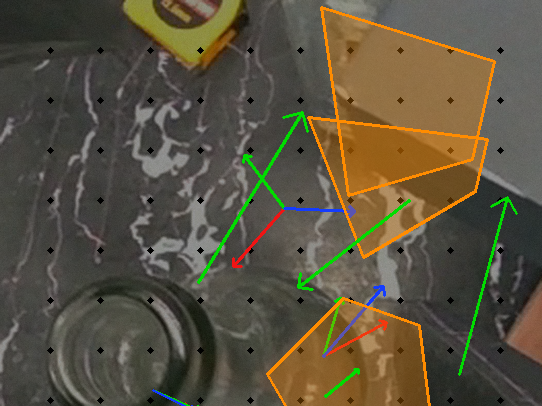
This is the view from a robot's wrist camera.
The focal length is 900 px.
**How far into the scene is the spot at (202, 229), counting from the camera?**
~47.0 cm

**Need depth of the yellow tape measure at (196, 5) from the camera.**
~47.6 cm

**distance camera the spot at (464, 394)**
~11.6 cm

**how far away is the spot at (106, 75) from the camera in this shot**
~49.6 cm

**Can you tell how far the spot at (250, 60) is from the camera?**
~48.6 cm

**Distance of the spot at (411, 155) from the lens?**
~16.9 cm

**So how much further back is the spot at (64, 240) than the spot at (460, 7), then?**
~31.6 cm

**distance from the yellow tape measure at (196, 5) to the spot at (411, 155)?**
~32.9 cm

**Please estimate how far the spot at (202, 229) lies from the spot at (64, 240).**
~7.7 cm

